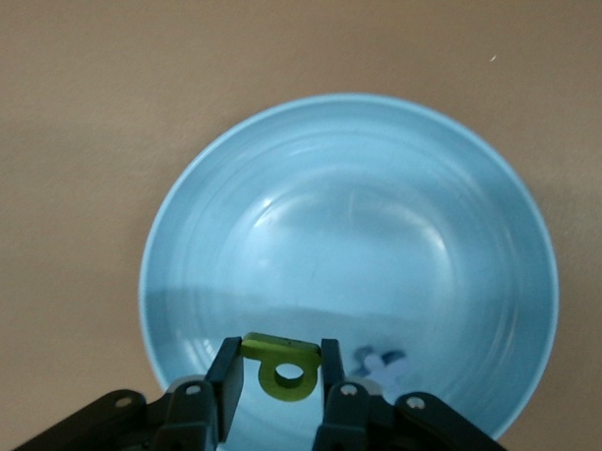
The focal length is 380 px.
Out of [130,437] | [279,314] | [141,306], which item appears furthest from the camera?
[279,314]

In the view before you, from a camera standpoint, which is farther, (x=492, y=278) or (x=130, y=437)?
(x=492, y=278)

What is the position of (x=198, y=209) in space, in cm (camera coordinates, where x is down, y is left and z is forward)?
(-0.8, 5.1, 18.8)

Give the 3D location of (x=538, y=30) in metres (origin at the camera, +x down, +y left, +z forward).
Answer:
(-0.095, -0.116, 0.185)

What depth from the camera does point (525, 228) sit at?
0.17m

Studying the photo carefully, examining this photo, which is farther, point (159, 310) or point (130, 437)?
point (159, 310)

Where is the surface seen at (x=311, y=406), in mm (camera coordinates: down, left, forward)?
(100, -6, 209)

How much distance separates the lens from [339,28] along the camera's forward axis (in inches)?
7.45

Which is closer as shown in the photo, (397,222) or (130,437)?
(130,437)

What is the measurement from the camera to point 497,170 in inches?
6.71

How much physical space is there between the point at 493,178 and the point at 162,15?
180mm

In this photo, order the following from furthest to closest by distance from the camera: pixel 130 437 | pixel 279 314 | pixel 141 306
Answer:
pixel 279 314 > pixel 141 306 > pixel 130 437

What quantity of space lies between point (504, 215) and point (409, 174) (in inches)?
1.90

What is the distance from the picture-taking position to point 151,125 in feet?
0.65

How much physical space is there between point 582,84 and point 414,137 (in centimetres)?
9.1

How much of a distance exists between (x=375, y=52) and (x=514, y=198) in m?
0.10

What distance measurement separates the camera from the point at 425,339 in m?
0.20

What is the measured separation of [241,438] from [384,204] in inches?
5.66

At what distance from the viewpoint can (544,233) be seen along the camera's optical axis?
0.17 m

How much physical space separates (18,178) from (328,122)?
0.17m

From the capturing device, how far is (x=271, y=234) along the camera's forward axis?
0.656 ft

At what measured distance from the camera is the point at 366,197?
7.68 inches

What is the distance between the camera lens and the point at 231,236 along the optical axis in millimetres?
198
